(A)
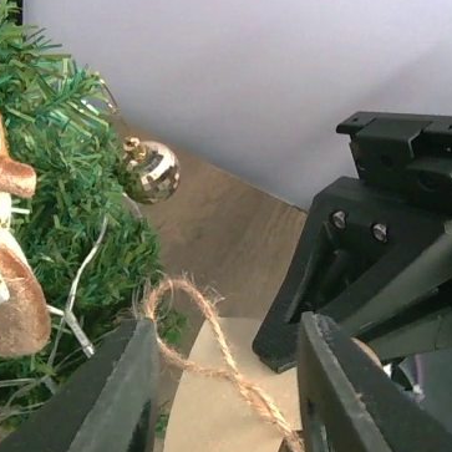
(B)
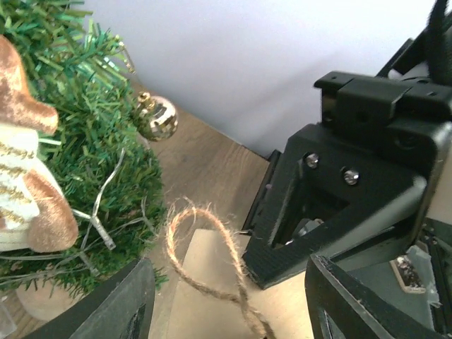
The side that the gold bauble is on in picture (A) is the left.
